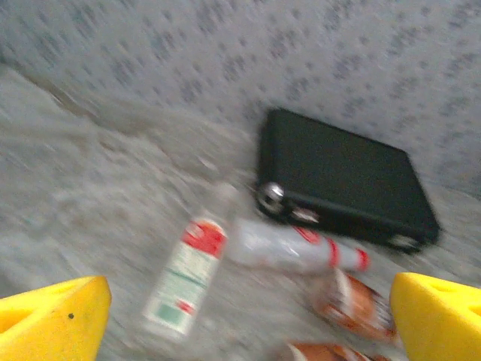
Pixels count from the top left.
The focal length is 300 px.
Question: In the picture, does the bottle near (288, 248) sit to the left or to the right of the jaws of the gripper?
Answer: Right

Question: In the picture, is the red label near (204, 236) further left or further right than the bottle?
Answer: Left

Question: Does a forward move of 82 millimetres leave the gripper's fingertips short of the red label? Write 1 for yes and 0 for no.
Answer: 1

